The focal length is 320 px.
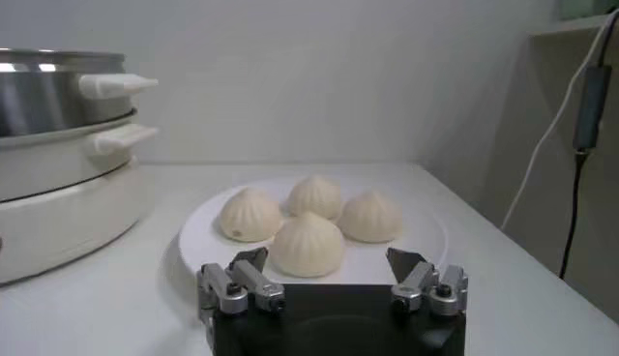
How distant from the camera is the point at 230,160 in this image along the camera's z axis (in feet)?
2.205

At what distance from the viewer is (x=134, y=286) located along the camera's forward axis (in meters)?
0.325

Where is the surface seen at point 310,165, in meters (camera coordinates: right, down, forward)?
(-0.005, -0.029, 0.684)

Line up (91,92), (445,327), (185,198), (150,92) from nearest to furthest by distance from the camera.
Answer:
(445,327)
(91,92)
(185,198)
(150,92)

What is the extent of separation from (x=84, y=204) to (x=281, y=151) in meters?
0.388

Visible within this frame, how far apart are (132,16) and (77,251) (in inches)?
17.37

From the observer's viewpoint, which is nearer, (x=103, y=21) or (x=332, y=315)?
(x=332, y=315)

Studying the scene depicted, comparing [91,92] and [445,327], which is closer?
[445,327]

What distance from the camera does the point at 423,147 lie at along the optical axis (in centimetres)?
68.2

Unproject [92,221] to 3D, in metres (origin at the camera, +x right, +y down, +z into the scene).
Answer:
(-0.247, 0.046, 0.351)

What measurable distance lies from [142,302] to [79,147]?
168 millimetres

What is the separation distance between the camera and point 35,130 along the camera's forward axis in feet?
0.928

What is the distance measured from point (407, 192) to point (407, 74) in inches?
9.30

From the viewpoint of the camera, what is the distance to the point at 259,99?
0.629 m

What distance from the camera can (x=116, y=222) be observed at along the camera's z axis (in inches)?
15.36

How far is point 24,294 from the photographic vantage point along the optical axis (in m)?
0.304

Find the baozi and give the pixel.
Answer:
(307, 244)

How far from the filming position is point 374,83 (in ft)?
2.059

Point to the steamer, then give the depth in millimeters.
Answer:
[62,155], 304 millimeters
